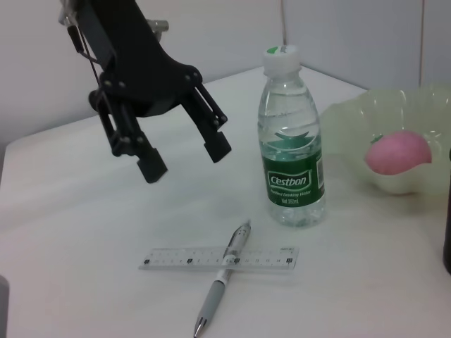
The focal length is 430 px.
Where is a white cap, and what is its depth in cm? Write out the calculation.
Position in the image: (280, 59)
Opposite edges: (263, 63), (299, 57)
Size in pixels = sqrt((299 - 263)^2 + (63 - 57)^2) = 36 px
Physical size: about 3.1 cm
Depth = focal length * physical size / size in pixels = 430 * 3.1 / 36 = 37.0 cm
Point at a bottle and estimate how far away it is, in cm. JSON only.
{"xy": [289, 120], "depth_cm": 38.6}
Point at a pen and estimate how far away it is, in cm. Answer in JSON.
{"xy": [240, 236], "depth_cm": 43.4}
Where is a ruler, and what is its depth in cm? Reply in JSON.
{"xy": [188, 258], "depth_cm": 42.9}
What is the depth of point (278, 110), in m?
0.386
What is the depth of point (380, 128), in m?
0.559
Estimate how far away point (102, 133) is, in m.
0.773
